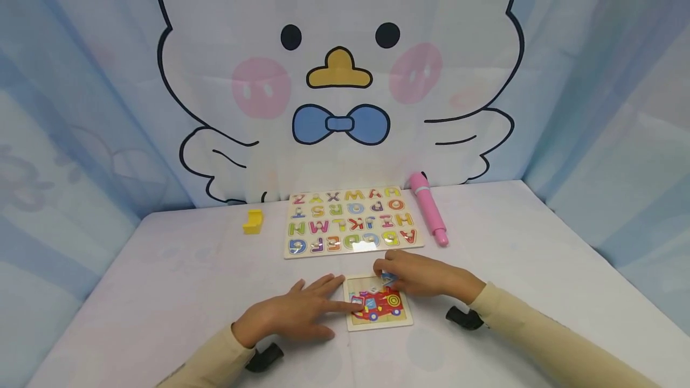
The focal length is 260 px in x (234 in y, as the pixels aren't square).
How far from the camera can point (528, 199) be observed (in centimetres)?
65.5

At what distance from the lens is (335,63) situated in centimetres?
50.2

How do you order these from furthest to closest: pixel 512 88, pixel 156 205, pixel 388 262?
pixel 156 205 → pixel 512 88 → pixel 388 262

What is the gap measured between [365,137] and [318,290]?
373mm

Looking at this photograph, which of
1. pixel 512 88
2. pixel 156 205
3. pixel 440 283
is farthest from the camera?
pixel 156 205

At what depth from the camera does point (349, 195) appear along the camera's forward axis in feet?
2.260

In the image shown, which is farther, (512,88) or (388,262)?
(512,88)

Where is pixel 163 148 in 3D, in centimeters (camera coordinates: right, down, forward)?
(-37.3, -10.9, 54.3)

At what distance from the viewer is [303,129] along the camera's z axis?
0.587m

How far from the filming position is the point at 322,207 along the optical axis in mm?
654

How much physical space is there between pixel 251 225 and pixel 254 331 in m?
0.300

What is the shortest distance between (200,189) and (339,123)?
374 mm

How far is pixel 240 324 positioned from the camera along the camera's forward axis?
1.134 feet

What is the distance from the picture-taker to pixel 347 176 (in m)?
0.687

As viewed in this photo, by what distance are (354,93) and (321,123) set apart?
103 millimetres

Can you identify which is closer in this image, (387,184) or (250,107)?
(250,107)

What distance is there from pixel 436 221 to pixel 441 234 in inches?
1.43

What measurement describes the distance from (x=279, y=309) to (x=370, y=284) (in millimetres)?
189

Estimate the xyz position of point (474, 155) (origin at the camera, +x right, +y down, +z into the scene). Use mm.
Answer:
(329, -111, 654)

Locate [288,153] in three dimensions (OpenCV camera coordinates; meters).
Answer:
(-0.129, -0.113, 0.623)

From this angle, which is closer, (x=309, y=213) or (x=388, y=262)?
(x=388, y=262)

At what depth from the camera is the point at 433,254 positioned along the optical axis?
0.541m

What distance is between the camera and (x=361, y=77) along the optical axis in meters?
0.508
